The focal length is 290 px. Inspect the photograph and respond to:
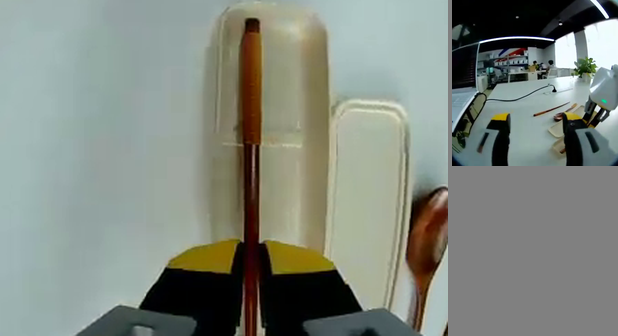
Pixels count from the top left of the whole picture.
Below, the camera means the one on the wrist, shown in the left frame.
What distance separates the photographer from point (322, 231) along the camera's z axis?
149 millimetres

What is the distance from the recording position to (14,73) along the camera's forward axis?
0.422 ft

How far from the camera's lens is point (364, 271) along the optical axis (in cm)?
15.4

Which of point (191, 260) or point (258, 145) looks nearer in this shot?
point (191, 260)

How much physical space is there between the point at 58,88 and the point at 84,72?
18mm

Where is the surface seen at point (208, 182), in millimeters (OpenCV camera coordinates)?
(-7, 7, 142)

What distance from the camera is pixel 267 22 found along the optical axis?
0.444 ft

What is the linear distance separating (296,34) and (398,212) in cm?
12.3

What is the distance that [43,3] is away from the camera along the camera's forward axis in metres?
0.127

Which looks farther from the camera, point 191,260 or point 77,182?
point 77,182

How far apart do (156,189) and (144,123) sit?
0.107 feet

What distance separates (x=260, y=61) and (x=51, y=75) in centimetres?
11.3

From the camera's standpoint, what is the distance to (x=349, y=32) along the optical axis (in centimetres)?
14.5

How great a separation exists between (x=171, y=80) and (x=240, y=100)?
36 millimetres

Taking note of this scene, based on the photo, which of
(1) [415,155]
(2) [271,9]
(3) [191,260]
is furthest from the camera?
(1) [415,155]

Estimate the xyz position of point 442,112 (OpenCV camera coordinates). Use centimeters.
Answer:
(14.9, -3.1, 15.5)

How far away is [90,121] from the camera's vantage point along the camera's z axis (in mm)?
135

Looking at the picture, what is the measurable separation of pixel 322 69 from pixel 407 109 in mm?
66

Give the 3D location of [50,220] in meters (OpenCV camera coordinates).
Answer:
(-0.094, 0.033, 0.136)

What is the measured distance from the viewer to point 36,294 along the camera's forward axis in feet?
0.449

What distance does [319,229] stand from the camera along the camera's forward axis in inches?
5.86

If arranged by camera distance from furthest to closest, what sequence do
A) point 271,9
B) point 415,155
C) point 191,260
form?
1. point 415,155
2. point 271,9
3. point 191,260
